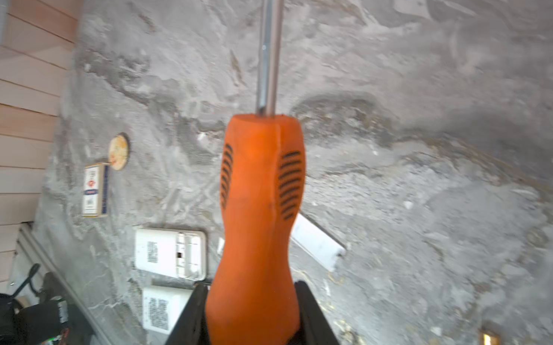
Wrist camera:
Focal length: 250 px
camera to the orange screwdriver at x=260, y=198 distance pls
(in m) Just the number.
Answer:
0.059
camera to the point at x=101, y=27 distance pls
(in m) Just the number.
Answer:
0.466
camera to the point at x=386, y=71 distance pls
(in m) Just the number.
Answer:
0.230
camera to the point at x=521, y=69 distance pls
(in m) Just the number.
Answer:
0.193
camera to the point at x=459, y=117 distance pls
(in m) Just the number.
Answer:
0.206
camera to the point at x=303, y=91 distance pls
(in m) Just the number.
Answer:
0.262
